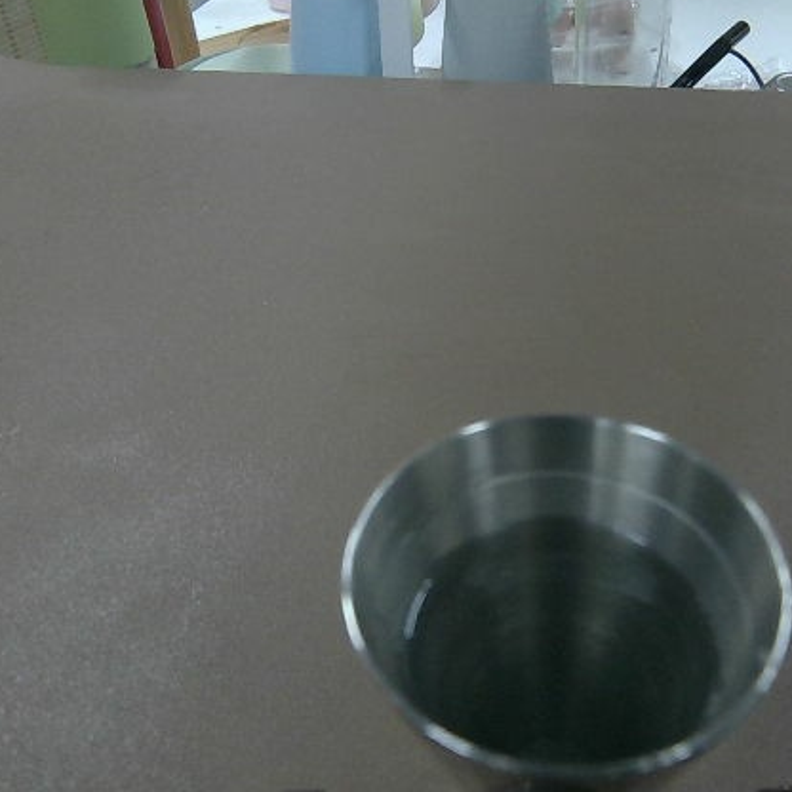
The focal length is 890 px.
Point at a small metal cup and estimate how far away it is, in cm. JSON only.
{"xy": [570, 596], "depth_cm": 11.4}
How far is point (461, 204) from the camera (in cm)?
39.9
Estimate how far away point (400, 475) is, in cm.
10.5
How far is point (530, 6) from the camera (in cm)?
53.4
